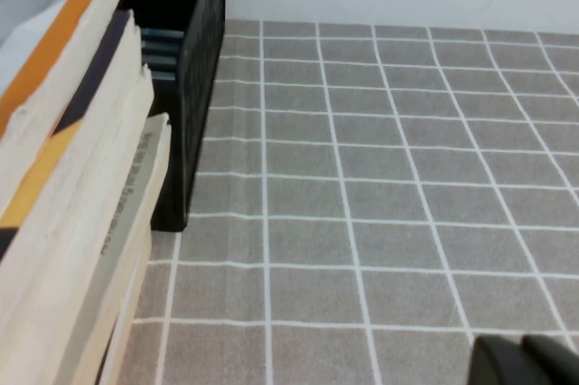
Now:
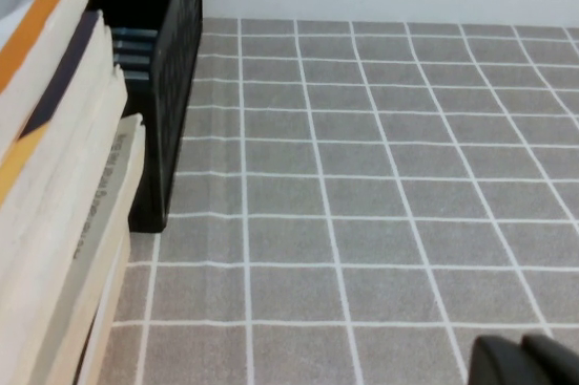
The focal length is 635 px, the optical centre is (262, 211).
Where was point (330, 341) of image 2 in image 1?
[349, 343]
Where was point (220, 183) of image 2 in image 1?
[240, 183]
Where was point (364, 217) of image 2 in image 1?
[384, 221]
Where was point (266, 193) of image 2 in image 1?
[286, 195]
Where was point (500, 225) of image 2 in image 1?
[521, 231]
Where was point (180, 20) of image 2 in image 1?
[204, 21]
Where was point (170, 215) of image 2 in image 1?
[191, 215]
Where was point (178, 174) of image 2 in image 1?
[199, 174]
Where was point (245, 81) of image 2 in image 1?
[266, 83]
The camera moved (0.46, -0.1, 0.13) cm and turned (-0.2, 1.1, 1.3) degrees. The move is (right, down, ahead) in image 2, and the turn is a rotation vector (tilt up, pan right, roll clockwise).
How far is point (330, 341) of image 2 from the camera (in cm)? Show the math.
In image 1: (349, 343)
Lens distortion: small
With the camera's turn undone = (349, 343) rotated by (0.2, -1.1, -1.3) degrees = (339, 339)
Shift in x = 339 - 330 = 9 px, too small to triangulate
Estimated depth ~ 30.1 cm
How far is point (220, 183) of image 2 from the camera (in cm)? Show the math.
In image 1: (240, 183)
Lens distortion: small
With the camera's turn undone = (240, 183) rotated by (0.2, -1.1, -1.3) degrees = (227, 181)
Shift in x = 227 - 220 = 7 px, too small to triangulate
Estimated depth ~ 38.9 cm
